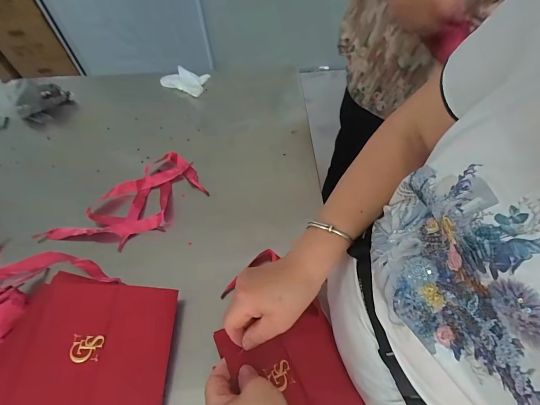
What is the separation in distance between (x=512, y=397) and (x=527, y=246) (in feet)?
0.287

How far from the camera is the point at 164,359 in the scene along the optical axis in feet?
1.149

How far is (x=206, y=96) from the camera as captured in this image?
66.8 cm

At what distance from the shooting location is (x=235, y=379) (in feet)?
1.009

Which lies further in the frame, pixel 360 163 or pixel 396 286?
pixel 360 163

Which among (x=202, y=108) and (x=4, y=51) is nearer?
(x=202, y=108)

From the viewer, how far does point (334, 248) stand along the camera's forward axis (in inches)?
12.31

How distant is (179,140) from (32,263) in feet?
1.034

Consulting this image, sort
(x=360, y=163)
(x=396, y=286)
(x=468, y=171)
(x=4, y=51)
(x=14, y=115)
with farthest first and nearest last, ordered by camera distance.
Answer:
(x=4, y=51), (x=14, y=115), (x=360, y=163), (x=396, y=286), (x=468, y=171)

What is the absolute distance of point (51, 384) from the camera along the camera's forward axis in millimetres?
310

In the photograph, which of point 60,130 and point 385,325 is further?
point 60,130

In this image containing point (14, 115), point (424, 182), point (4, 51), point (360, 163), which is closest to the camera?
point (424, 182)

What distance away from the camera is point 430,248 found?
24.6 cm

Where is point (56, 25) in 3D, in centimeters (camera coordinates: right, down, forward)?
(-124.1, -102.6, 171.0)

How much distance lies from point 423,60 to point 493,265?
1.694 feet

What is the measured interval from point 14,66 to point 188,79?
1.906 meters

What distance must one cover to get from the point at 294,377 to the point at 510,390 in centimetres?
21.6

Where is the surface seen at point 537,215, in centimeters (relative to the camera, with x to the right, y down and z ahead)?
(14.2, 0.7, 15.6)

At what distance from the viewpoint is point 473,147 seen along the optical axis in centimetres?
18.9

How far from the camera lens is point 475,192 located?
183mm

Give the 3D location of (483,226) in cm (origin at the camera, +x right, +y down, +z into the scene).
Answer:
(12.7, 1.4, 17.6)

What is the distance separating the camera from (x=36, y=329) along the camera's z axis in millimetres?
343

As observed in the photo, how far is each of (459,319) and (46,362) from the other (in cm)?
40.2
